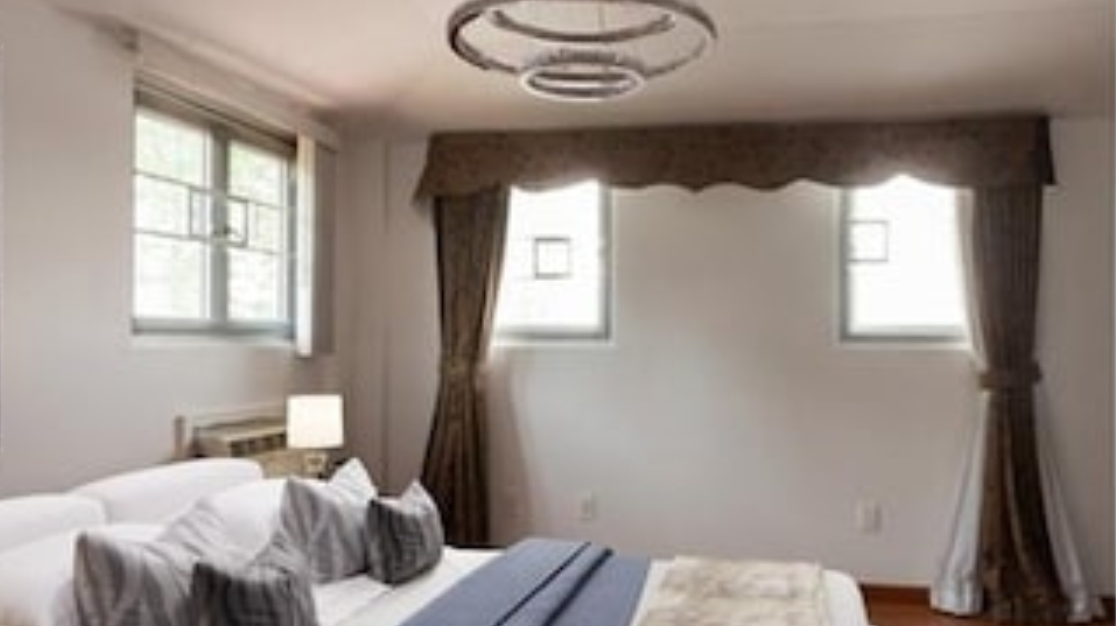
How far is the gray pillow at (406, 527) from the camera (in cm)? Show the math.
Opposite edges: (413, 481), (413, 581)
Actual size ~ 33.3 cm
Apparent size = 581 - 481 = 100 px
Focal length ~ 950 px
Depth = focal length * actual size / apparent size = 950 * 33.3 / 100 = 316.3 cm
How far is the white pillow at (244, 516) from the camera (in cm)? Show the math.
Opposite edges: (201, 507), (284, 507)
Actual size ~ 25.6 cm
Apparent size = 284 - 201 = 83 px
Depth = focal length * actual size / apparent size = 950 * 25.6 / 83 = 293.0 cm
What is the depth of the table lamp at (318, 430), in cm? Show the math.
Opposite edges: (316, 393), (316, 477)
Actual size ~ 38.6 cm
Apparent size = 477 - 393 = 84 px
Depth = focal length * actual size / apparent size = 950 * 38.6 / 84 = 436.5 cm
